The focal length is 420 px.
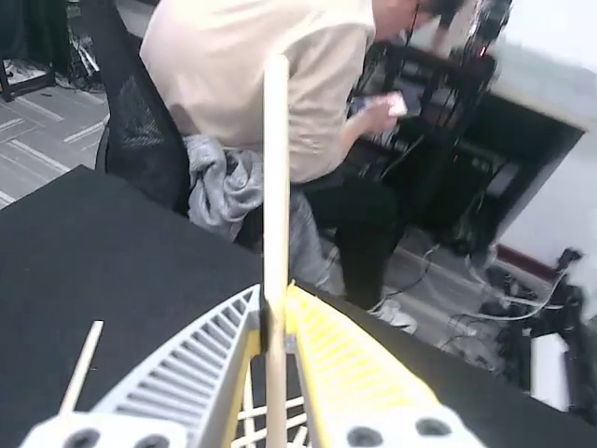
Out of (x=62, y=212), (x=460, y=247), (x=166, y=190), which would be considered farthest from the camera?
(x=460, y=247)

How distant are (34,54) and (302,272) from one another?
5.757 ft

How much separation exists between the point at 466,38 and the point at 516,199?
0.753 meters

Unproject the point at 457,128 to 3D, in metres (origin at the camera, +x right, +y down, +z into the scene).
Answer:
(0.418, -0.251, 1.105)

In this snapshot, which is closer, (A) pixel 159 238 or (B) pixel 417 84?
(A) pixel 159 238

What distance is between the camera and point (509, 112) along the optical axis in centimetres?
139.0

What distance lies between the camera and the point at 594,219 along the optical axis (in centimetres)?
142.9

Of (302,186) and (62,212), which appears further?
(302,186)

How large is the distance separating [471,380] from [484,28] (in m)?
0.808

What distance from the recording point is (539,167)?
1432 mm

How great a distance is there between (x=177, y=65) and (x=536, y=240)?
1.425 m

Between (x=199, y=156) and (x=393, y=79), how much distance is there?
0.666 metres

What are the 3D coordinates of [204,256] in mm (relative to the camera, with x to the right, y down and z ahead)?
(-115, 39, 521)

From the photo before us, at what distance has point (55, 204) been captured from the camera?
0.526 meters

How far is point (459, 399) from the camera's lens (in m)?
0.464

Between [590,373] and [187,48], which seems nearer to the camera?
[187,48]

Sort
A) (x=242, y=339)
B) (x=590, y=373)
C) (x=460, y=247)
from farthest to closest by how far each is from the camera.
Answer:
(x=460, y=247)
(x=590, y=373)
(x=242, y=339)

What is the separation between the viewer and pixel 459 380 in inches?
18.98

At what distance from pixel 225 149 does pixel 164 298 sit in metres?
0.384

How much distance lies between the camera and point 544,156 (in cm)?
142.1

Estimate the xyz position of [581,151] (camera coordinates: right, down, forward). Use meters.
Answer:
(0.915, -0.234, 1.360)

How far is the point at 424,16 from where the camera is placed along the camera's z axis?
2.495 ft

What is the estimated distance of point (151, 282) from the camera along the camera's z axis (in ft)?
1.558
